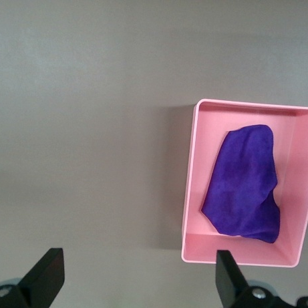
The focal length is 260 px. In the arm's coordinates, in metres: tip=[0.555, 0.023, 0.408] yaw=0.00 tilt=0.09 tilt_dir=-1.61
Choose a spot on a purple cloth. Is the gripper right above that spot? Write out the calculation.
Purple cloth: at (245, 183)
Going straight down, the gripper lands at: (154, 150)
Gap right in the image ≈ 0.199 m
Gap up in the image ≈ -0.074 m
Image right, in the arm's axes = (cos(yaw), sin(yaw)) = (cos(0.00), sin(0.00)) = (1.000, 0.000)
Image up, in the arm's axes = (-sin(yaw), cos(yaw)) = (0.000, 1.000)
Move = gap right × image right + gap up × image up = 0.199 × (1.000, 0.000) + (-0.074) × (0.000, 1.000) = (0.199, -0.074) m
Goal = tip + move = (0.555, 0.023) + (0.199, -0.074) = (0.754, -0.051) m
Length of the move = √(0.199² + (-0.074)²) = 0.212 m
Lined up (within 0.02 m)? 0.212 ≥ 0.02, so no
